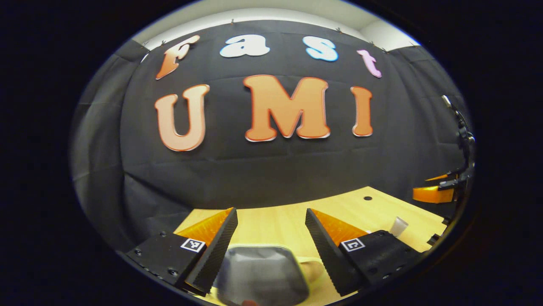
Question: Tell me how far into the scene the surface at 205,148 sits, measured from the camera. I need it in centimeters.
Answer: Depth: 56.3 centimeters.

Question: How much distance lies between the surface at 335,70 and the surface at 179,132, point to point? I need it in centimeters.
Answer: Straight line: 79.9 centimeters.

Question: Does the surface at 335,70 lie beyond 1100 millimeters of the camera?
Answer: no

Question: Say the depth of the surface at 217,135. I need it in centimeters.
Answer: The depth is 55.0 centimeters.

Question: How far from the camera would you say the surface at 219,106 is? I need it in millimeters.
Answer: It's roughly 508 millimeters from the lens.

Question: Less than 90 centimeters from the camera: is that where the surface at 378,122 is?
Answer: yes

